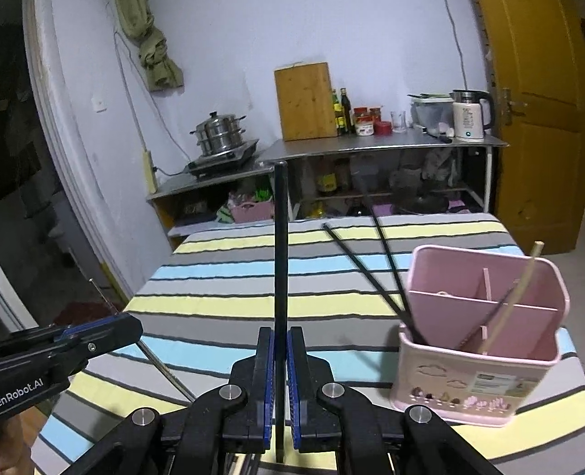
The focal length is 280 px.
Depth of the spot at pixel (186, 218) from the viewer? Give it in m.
approximately 1.533 m
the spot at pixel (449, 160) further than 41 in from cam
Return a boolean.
true
